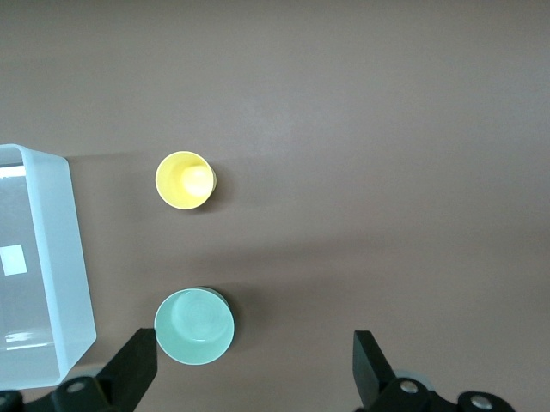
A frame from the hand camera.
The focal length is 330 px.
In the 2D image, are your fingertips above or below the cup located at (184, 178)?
below

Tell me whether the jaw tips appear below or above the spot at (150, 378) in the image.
above

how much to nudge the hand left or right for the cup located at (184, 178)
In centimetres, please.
13.6 cm left

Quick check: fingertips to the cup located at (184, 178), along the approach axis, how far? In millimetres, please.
around 363 mm

